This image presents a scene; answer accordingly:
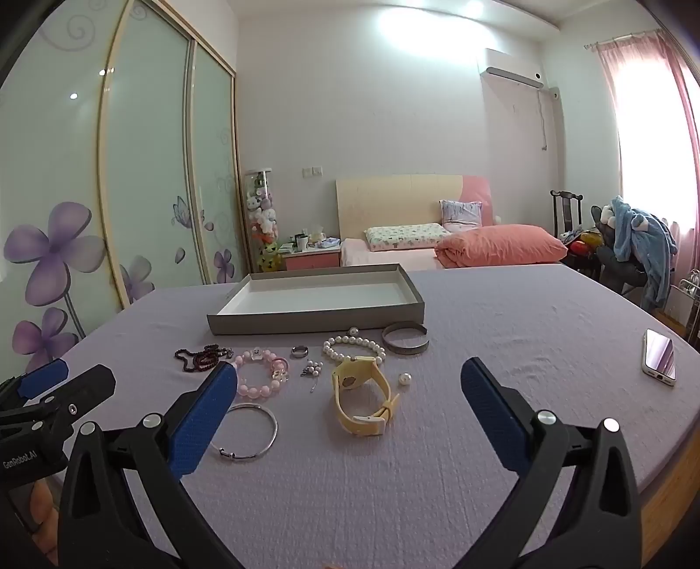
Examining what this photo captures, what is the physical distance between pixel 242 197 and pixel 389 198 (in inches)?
52.69

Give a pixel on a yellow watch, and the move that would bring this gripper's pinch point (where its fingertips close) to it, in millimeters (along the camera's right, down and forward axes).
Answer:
[360,396], offset (10, 75, 123)

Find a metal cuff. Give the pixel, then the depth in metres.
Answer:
(404, 337), 0.350 metres

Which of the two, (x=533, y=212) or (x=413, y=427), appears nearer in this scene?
(x=413, y=427)

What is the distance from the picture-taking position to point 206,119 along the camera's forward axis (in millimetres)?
1510

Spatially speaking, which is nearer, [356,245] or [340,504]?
[340,504]

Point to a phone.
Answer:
(659,357)

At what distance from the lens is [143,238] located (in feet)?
3.278

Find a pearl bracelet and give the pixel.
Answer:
(354,347)

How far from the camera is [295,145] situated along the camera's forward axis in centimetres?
215.3

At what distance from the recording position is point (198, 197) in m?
1.489

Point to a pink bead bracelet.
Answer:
(260, 376)

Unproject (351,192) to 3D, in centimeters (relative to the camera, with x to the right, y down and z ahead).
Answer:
(2.0, -79.4, 225.5)

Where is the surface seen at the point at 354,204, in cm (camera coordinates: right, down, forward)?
(4.3, -69.3, 228.1)

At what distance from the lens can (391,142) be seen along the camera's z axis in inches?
85.78

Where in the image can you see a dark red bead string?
[201, 357]

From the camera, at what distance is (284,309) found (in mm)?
457

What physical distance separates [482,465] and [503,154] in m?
2.928

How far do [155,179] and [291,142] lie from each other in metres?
1.393

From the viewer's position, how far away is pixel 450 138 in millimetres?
2166

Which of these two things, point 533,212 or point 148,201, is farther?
point 533,212

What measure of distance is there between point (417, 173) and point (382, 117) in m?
0.616

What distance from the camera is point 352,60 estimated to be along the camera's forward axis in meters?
1.893
